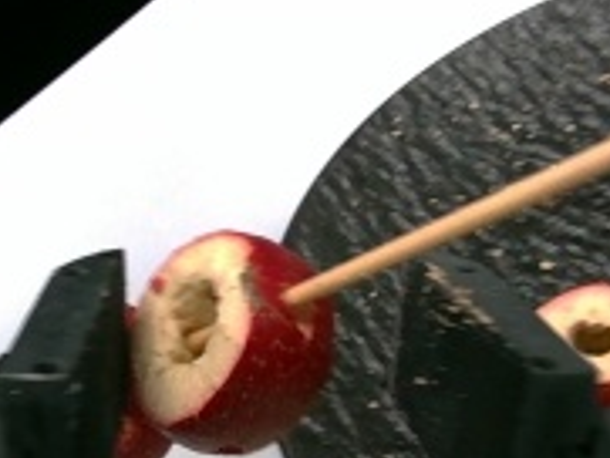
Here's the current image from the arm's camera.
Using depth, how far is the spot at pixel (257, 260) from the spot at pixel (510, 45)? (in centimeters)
17.5 cm.
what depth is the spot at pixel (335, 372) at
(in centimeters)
18.8 cm.
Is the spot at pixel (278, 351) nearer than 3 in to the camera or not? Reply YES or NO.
NO.
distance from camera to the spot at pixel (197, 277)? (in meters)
0.097 m.
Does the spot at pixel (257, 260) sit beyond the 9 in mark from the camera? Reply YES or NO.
NO.
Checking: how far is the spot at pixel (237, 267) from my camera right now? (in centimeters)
9.4 cm.
